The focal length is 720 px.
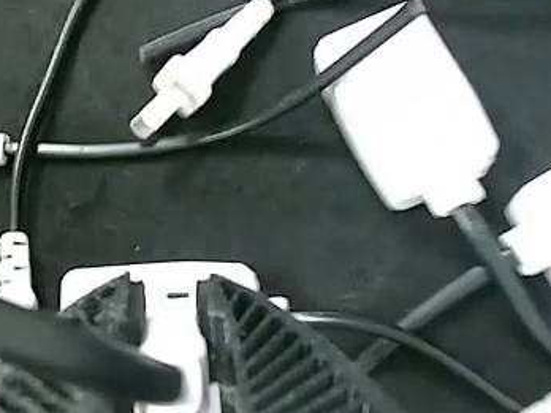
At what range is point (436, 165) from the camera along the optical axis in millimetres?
184

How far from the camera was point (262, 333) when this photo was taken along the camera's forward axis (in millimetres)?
115

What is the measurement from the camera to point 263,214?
0.20 m

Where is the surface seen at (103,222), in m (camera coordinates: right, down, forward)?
(-0.049, 0.005, 0.203)

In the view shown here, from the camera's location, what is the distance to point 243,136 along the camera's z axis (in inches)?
8.15

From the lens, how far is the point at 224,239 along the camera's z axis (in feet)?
0.65

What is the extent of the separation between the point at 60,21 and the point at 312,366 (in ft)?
0.52

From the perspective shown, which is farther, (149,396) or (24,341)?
(149,396)

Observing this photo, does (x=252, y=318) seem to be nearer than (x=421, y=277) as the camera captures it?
Yes

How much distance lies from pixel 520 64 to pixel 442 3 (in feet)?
0.09

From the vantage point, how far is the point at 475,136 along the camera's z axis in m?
0.18

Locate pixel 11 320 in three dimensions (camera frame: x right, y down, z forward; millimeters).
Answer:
(-31, 14, 84)

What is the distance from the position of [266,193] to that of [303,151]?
16 millimetres

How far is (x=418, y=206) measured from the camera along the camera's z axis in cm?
19.8

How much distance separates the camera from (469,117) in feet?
0.61

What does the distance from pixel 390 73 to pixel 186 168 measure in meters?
0.06

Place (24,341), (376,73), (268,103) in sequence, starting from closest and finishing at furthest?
(24,341) → (376,73) → (268,103)
